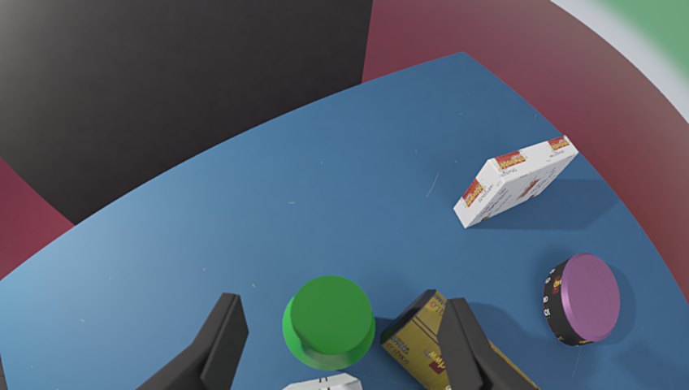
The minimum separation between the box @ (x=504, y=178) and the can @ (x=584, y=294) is 3 inches.
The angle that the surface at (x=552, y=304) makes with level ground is 90 degrees.
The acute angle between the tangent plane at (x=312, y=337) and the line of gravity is 90 degrees.
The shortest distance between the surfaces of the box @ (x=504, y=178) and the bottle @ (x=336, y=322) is 5 inches.
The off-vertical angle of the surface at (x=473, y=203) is 0 degrees.
